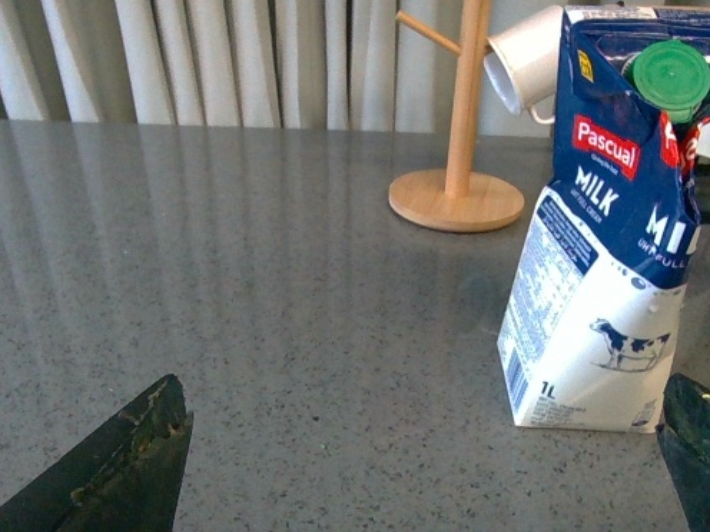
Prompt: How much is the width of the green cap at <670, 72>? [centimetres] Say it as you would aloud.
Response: three centimetres

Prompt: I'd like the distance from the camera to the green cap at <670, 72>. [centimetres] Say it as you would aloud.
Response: twenty-two centimetres

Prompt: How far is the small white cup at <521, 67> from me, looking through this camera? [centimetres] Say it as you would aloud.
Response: forty-five centimetres

